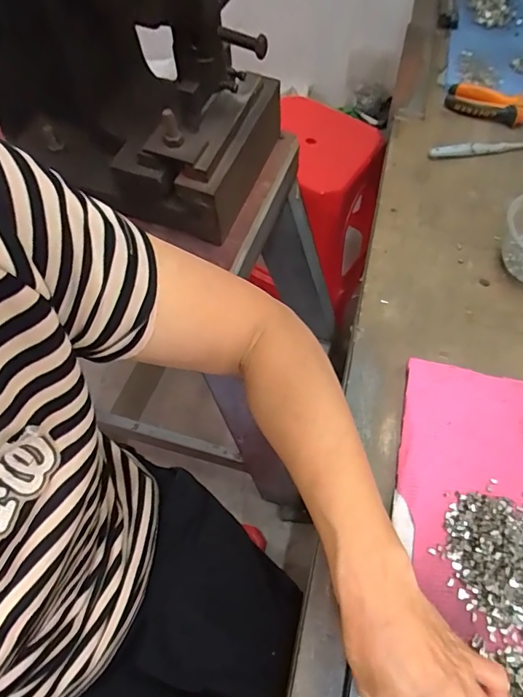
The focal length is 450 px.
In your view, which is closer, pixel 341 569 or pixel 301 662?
pixel 341 569

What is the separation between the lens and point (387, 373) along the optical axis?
0.448 m

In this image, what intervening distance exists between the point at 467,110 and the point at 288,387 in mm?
574

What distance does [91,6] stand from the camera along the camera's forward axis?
48.4 cm

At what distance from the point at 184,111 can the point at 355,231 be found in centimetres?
96.0

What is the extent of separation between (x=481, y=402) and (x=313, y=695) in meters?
0.291

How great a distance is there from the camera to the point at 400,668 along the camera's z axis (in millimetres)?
230

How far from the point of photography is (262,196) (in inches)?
25.66

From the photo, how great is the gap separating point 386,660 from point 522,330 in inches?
14.91

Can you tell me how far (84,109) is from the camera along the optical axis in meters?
0.577

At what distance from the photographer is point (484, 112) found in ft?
2.145

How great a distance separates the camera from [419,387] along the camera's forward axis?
42.2 centimetres

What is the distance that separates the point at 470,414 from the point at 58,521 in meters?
0.347

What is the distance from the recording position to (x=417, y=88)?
0.748 m

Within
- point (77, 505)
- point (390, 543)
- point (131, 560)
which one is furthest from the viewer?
point (131, 560)

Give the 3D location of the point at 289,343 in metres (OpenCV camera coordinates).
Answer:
(0.024, -0.001, 0.336)

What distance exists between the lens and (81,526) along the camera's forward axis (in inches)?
12.03

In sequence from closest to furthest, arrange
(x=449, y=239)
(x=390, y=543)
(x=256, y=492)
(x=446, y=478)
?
1. (x=390, y=543)
2. (x=446, y=478)
3. (x=449, y=239)
4. (x=256, y=492)

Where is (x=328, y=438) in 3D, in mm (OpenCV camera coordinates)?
(47, 63, 299)

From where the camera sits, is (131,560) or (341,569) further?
(131,560)

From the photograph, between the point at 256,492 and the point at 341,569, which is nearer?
the point at 341,569

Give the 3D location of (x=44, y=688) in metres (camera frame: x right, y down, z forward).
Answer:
(-0.169, 0.273, 0.357)

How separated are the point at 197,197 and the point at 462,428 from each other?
0.381m
